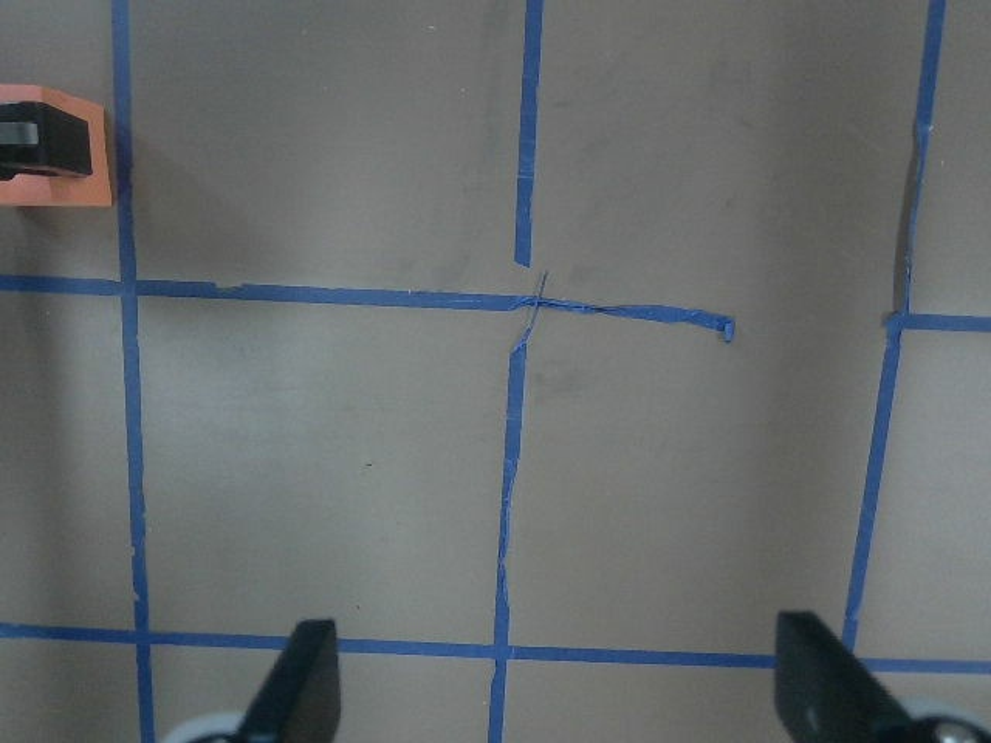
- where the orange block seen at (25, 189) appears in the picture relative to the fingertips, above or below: Above
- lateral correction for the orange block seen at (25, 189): Left
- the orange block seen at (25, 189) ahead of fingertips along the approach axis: 0.245 meters
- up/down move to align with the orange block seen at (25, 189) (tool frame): Up 0.134 meters
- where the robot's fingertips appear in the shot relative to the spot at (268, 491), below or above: Below
